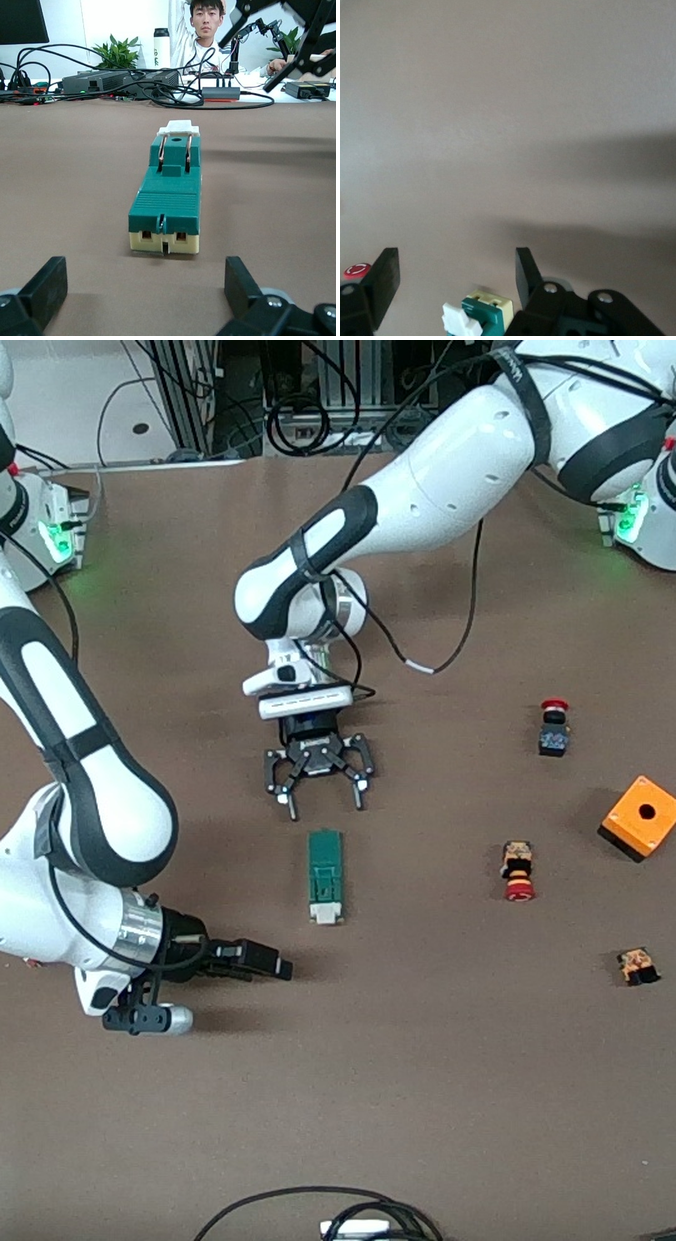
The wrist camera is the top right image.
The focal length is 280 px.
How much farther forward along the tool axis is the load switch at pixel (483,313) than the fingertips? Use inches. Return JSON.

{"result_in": 2.9}

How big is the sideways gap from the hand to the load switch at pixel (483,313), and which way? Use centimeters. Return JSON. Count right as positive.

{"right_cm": 1.9}

